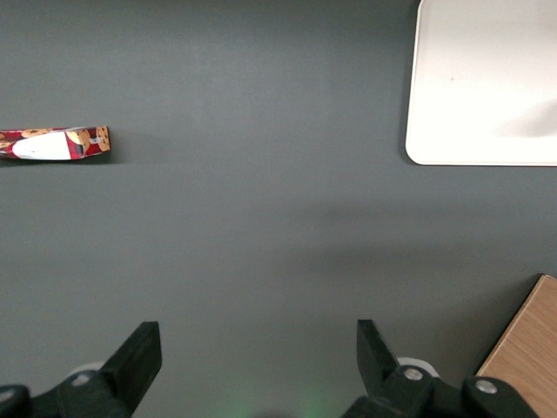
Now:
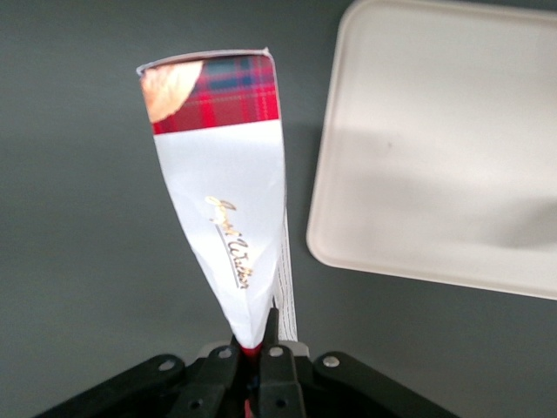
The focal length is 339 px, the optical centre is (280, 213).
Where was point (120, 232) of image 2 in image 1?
[278, 163]
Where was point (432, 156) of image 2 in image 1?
[480, 82]
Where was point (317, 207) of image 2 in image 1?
[410, 126]
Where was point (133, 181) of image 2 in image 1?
[287, 125]
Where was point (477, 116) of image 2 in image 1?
[505, 52]
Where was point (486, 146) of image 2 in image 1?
[513, 71]
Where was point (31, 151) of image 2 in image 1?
[217, 115]
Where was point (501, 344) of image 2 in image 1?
[537, 204]
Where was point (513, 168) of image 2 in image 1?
[531, 82]
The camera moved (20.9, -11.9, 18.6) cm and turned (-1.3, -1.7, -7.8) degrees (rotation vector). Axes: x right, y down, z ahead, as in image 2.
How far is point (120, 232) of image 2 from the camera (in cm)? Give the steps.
Same point in image 1: (278, 163)
Lens distortion: small
Without the rotation = (278, 163) rotated by (1.3, 1.7, 7.8) degrees = (295, 156)
Shift in x = 295 - 120 = 175 px
Pixels from centre = 295 - 280 = 15 px
Depth = (focal length × move right - pixels from centre × move ahead) / shift = (339 × 20.9 - 15 × 18.6) / 175 = (7085.1 - 279) / 175 = 6806.1 / 175 = 38.9 cm
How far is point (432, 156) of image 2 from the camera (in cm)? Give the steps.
Same point in image 1: (480, 82)
Lens distortion: small
Without the rotation = (480, 82) rotated by (1.3, 1.7, 7.8) degrees = (513, 100)
Shift in x = 513 - 432 = 81 px
Pixels from centre = 513 - 280 = 233 px
Depth = (focal length × move right - pixels from centre × move ahead) / shift = (339 × 20.9 - 233 × 18.6) / 81 = (7085.1 - 4333.8) / 81 = 2751.3 / 81 = 34.0 cm
